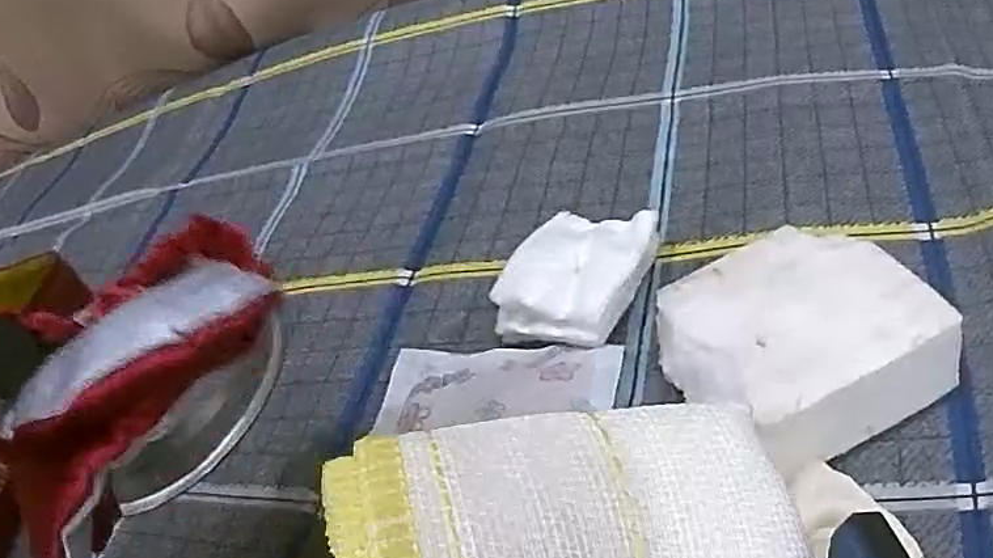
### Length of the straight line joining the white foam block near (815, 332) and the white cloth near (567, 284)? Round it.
~9 cm

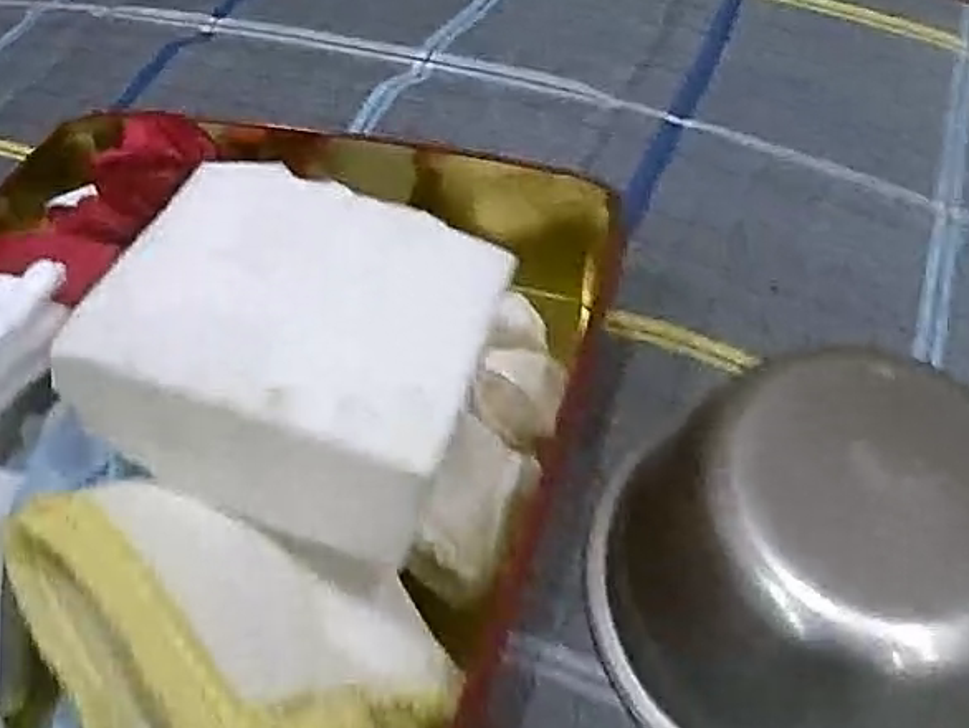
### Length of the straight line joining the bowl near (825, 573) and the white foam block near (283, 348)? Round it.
~12 cm

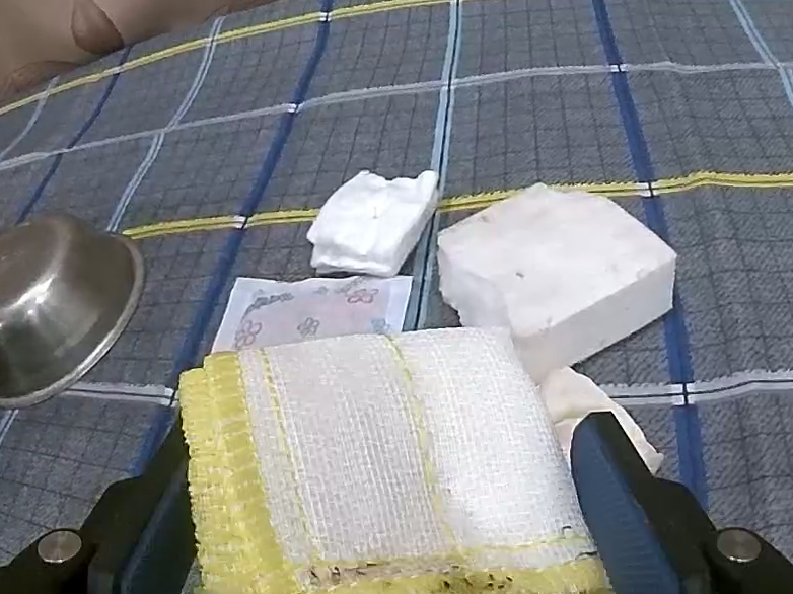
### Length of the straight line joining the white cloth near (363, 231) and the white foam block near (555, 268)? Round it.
~9 cm

